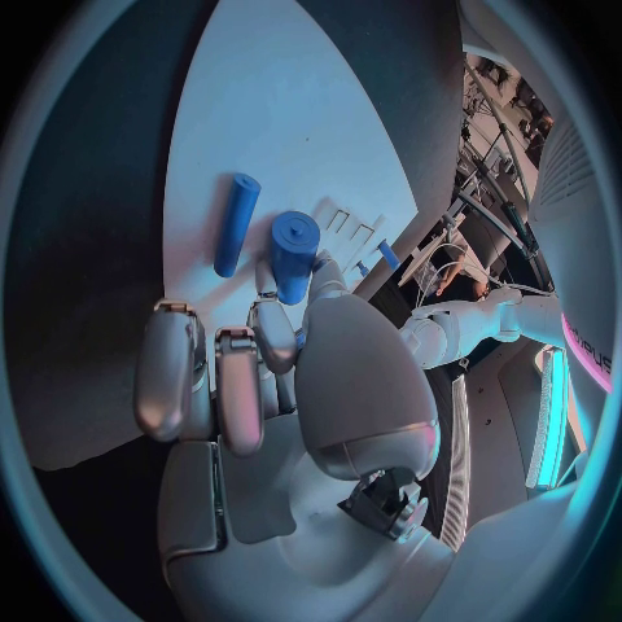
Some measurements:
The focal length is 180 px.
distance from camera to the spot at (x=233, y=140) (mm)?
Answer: I'd say 61 millimeters.
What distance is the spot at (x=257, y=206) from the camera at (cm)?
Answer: Approximately 9.7 centimeters.
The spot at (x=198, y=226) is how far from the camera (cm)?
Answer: Around 8.0 centimeters.
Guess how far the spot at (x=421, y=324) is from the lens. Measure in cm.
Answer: About 32.4 centimeters from the camera.
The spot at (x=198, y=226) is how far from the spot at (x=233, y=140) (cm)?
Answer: Just about 4.1 centimeters.
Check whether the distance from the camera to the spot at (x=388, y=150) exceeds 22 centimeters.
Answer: No.
